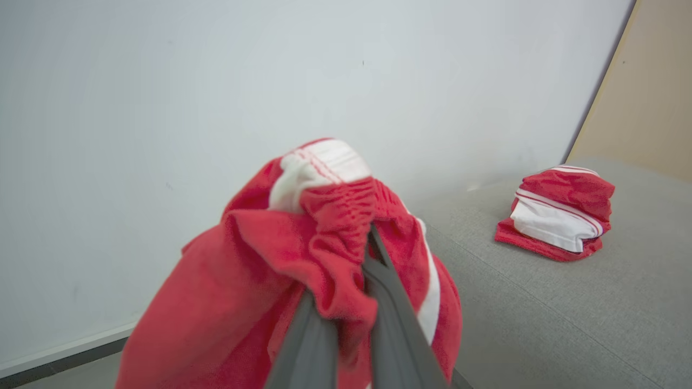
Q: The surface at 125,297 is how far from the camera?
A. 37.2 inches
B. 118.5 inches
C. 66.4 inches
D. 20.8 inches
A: D. 20.8 inches
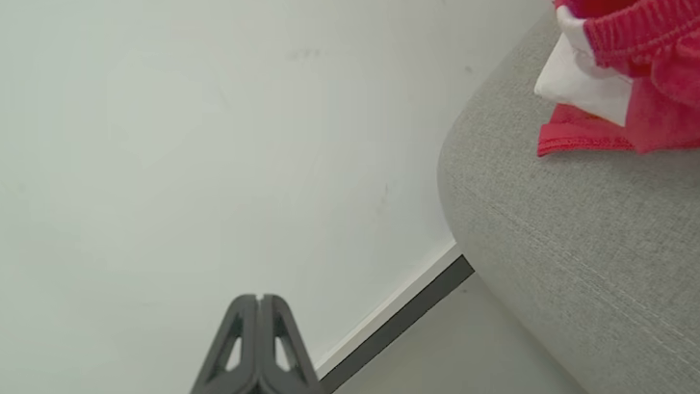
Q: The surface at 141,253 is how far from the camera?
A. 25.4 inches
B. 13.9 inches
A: A. 25.4 inches
